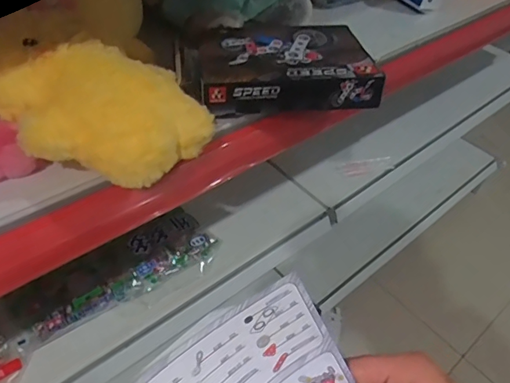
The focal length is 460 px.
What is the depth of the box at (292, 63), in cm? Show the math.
Edge pixels: (201, 84), (385, 75)
Physical size ≈ 22.3 cm
Size in the image = √((385 − 201)² + (84 − 75)²) = 184 px
Distance = focal length × physical size ÷ size in the image = 460 × 22.3 ÷ 184 = 55.8 cm
